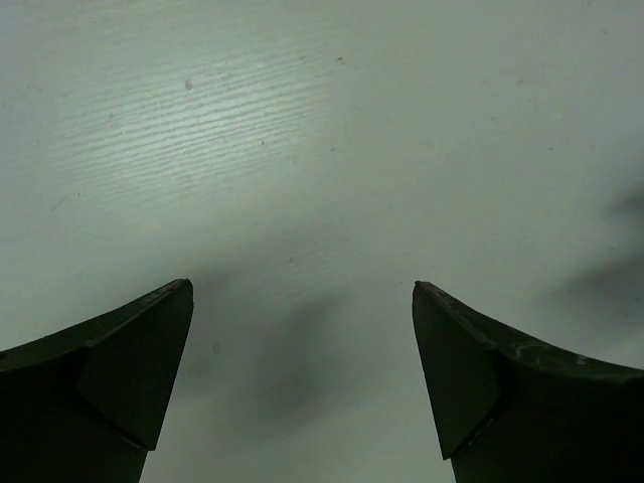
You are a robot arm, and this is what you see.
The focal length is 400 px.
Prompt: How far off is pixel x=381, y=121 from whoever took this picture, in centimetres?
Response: 24.6 centimetres.

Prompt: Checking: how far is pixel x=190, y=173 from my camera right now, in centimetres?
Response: 22.2 centimetres.

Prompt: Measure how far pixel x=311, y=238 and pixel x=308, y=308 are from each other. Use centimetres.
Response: 4.4 centimetres.

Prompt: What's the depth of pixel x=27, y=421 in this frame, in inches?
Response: 2.6 inches.

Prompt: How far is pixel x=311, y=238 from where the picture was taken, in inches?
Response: 9.6 inches.

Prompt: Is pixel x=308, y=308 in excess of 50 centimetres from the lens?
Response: Nope.

